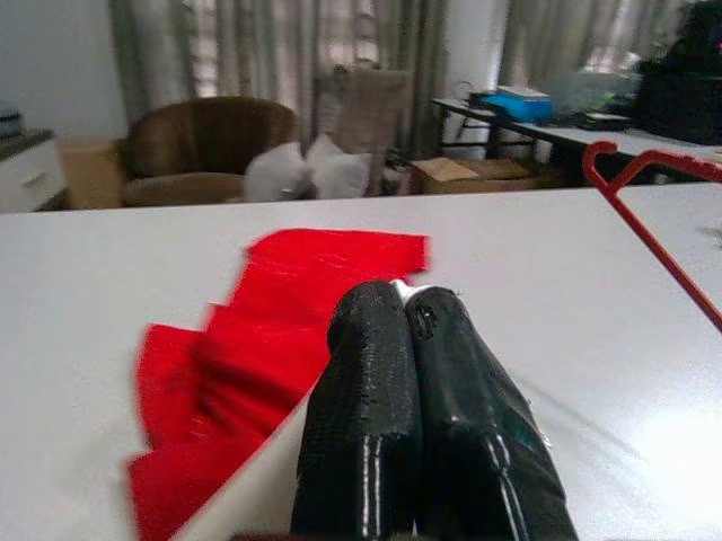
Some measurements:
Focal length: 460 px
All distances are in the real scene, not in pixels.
1. Distance of point 675,431 relative to point 258,338?
Approximately 26.2 centimetres.
2. Guess how far point 211,389 is from the lens.
Depth: 25.2 centimetres.
3. What is the depth value of point 412,336?
It's roughly 7.6 centimetres from the lens.
4. What's the z-distance of point 397,331 from the camera?
About 7.3 centimetres from the camera.
5. From this vantage point, how far off is point 577,397?
Around 30.9 centimetres.
6. distance from camera to point 433,265?
49.6 centimetres from the camera.
